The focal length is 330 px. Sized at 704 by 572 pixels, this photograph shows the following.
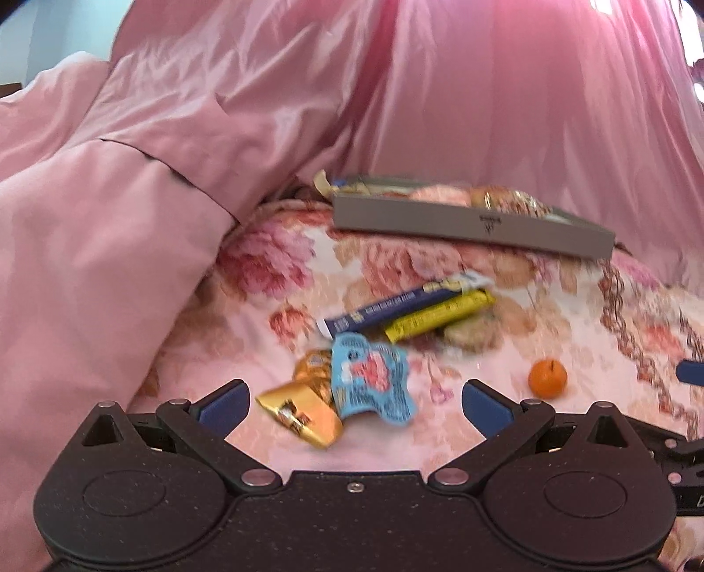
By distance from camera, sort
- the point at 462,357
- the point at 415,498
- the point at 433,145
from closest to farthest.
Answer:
the point at 415,498 < the point at 462,357 < the point at 433,145

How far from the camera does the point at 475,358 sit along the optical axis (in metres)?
0.276

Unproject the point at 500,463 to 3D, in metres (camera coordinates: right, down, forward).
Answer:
(0.032, 0.035, 0.061)

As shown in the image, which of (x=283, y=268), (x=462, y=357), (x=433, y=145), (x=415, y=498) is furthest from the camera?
(x=433, y=145)

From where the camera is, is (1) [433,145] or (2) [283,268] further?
(1) [433,145]

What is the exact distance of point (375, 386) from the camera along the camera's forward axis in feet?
0.732

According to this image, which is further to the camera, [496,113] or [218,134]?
[496,113]

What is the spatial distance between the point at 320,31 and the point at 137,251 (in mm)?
547

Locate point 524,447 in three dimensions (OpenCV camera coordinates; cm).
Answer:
(4.1, 3.5, 6.6)

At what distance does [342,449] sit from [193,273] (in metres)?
0.183

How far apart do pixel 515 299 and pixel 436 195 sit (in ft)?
0.476

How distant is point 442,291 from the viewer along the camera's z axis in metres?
0.293

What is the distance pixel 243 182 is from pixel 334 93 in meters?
0.294

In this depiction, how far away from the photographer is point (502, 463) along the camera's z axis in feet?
0.200

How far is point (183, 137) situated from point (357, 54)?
34.8cm

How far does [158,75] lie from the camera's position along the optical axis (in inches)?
16.59

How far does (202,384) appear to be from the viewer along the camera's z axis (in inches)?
8.62

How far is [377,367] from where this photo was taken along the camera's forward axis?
0.792ft

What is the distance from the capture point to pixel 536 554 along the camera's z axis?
0.036 meters

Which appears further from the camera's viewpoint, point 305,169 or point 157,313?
point 305,169

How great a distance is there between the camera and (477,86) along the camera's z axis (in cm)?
44.2

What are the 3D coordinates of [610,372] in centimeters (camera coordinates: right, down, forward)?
(25.9, 7.1, 25.4)

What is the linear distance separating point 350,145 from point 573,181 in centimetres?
45.8
